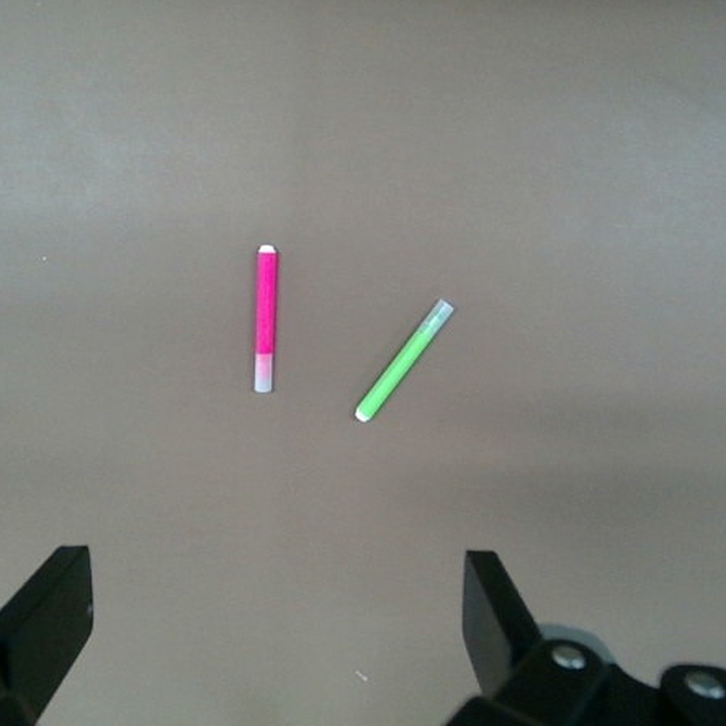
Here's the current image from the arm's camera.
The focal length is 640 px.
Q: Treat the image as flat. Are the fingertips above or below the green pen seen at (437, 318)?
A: below
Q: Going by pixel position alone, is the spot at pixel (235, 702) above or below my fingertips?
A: below
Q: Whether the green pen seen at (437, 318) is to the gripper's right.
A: yes
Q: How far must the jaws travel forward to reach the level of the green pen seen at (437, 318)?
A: 41 centimetres
